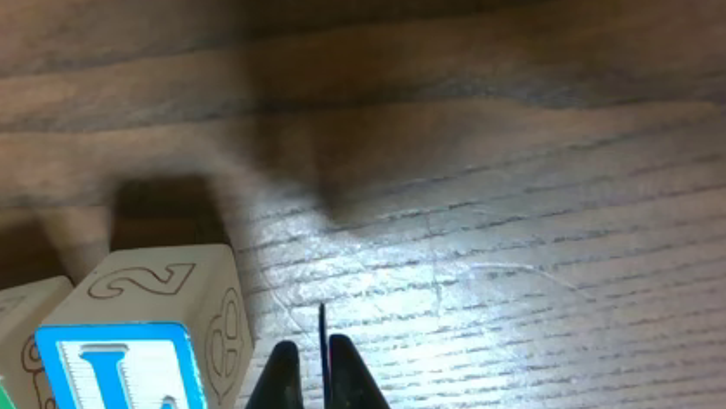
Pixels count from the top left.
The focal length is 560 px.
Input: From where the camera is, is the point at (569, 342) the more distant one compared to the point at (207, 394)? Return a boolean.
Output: true
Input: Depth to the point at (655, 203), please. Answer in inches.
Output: 4.4
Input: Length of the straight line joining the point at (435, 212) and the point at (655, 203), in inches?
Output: 1.6
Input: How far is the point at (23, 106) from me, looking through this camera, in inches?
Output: 4.4
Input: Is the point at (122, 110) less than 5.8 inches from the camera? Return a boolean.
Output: true
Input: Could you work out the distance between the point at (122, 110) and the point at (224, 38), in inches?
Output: 1.1
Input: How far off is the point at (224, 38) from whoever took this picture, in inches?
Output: 4.1
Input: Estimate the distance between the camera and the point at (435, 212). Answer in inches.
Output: 4.6
